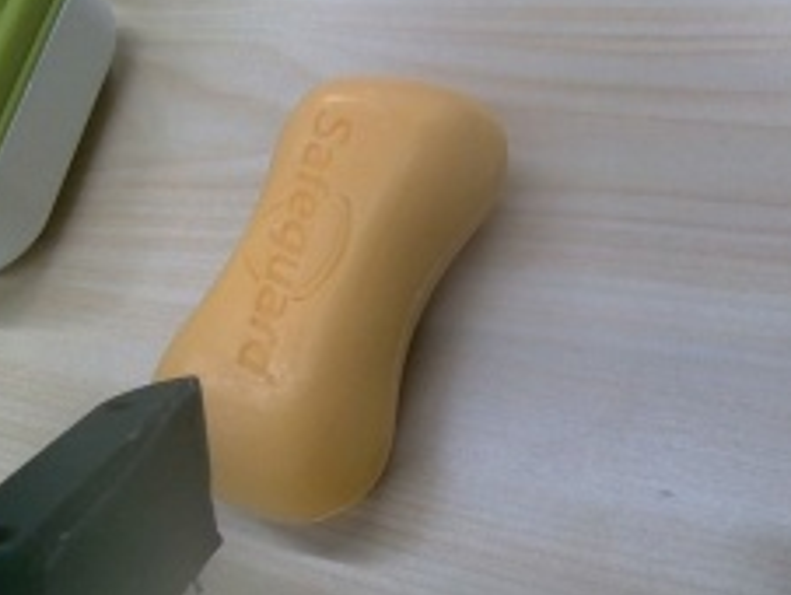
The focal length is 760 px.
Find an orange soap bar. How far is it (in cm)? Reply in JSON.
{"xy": [390, 152], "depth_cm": 14.6}
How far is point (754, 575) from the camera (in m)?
0.131
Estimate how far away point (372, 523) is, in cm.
15.2
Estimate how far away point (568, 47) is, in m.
0.181
